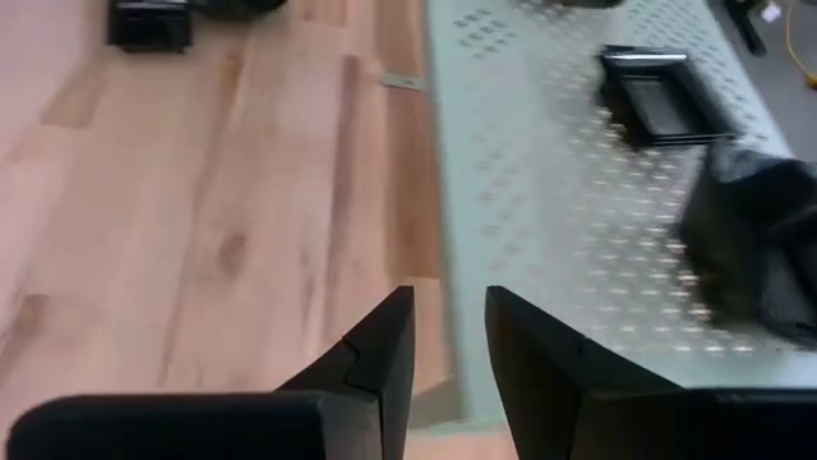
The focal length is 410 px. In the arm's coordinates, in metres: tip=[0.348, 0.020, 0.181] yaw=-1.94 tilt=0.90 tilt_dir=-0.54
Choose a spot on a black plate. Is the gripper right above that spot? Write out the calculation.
Black plate: pixel (659, 100)
Going straight down, the gripper lands at: (371, 400)
Gap right in the picture ≈ 0.125 m
Gap up in the picture ≈ 0.129 m
Picture right, in the arm's axes = (cos(yaw), sin(yaw)) = (cos(-1.94), sin(-1.94)) = (-0.361, -0.933)
Picture up, in the arm's axes = (-sin(yaw), cos(yaw)) = (0.933, -0.361)
Move = gap right * picture right + gap up * picture up = 0.125 * (-0.361, -0.933) + 0.129 * (0.933, -0.361) = (0.075, -0.163) m
Target = tip + move = (0.348, 0.020) + (0.075, -0.163) = (0.423, -0.143) m
Length of the move = sqrt(0.075^2 + (-0.163)^2) = 0.179 m
Lined up (within 0.02 m)? 0.179 >= 0.02, so no
